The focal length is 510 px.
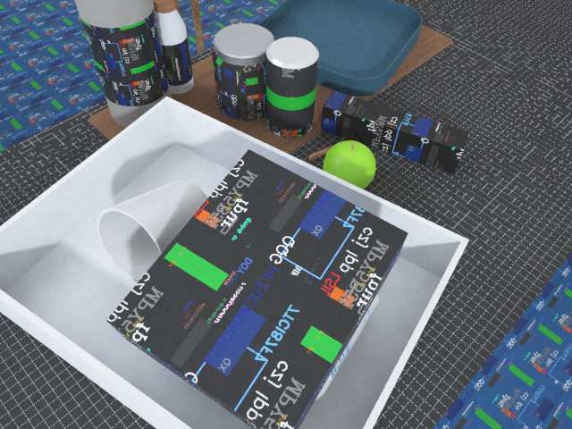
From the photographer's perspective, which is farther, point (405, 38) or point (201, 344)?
point (405, 38)

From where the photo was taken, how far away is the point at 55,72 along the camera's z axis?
2.032 meters

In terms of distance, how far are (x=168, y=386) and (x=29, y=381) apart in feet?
0.443

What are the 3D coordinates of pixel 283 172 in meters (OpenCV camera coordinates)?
(-0.002, -0.039, 0.472)

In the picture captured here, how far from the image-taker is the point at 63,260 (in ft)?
1.865

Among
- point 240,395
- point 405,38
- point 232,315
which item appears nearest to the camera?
point 240,395

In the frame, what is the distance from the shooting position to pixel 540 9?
0.943 m

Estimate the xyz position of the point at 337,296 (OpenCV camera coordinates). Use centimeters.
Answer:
(4.2, 6.7, 41.2)

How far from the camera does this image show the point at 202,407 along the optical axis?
47.2 cm

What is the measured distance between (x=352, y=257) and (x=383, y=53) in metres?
0.517

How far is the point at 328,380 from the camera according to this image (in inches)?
17.82

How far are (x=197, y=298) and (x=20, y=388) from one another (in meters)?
0.217

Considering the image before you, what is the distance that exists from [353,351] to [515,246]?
0.810 ft

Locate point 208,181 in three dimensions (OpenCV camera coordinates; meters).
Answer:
(-0.099, -0.042, 0.647)

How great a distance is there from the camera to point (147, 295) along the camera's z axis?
0.415 m

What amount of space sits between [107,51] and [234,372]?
16.89 inches

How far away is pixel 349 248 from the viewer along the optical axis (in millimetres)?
432

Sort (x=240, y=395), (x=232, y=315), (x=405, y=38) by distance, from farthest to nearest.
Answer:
(x=405, y=38), (x=232, y=315), (x=240, y=395)

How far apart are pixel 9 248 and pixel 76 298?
0.274ft

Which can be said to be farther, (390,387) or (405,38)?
(405,38)

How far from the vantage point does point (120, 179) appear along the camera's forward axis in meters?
0.623

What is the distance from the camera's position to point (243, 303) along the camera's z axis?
41.0cm
